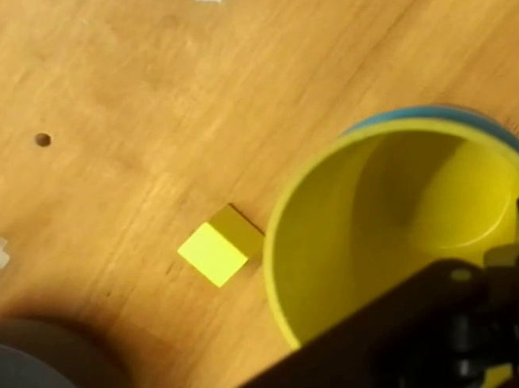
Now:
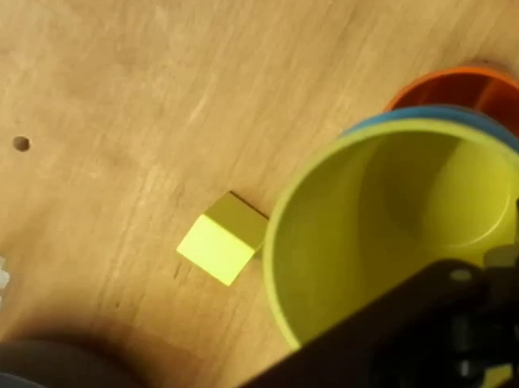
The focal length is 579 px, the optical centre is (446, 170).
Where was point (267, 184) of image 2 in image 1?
[264, 201]
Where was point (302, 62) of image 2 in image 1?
[311, 101]
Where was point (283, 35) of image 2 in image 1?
[297, 76]
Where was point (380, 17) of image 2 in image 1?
[383, 72]
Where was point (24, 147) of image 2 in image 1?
[44, 142]
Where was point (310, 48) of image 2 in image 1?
[318, 90]
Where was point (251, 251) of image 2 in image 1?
[244, 258]
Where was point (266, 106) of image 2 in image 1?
[273, 133]
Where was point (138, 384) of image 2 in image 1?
[118, 368]
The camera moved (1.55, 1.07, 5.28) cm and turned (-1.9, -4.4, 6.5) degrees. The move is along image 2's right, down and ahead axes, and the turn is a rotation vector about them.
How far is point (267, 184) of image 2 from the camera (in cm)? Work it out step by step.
In image 1: (264, 201)
Lens distortion: small
Without the rotation = (264, 201) rotated by (1.9, 4.4, -6.5) degrees = (315, 199)
Disparity in x = 315 - 267 = 48 px
Pixels from centre = 315 - 446 = -131 px
Depth = (focal length * move right - pixels from centre * move ahead) / disparity = (579 * 1.55 - (-131) * 5.28) / 48 = (897.45 - (-691.68)) / 48 = 1589.13 / 48 = 33.1 cm
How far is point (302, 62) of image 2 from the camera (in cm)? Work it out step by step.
In image 1: (311, 101)
Lens distortion: small
Without the rotation = (311, 101) rotated by (1.9, 4.4, -6.5) degrees = (349, 96)
Disparity in x = 349 - 302 = 47 px
Pixels from centre = 349 - 446 = -97 px
Depth = (focal length * move right - pixels from centre * move ahead) / disparity = (579 * 1.55 - (-97) * 5.28) / 47 = (897.45 - (-512.16)) / 47 = 1409.61 / 47 = 30.0 cm
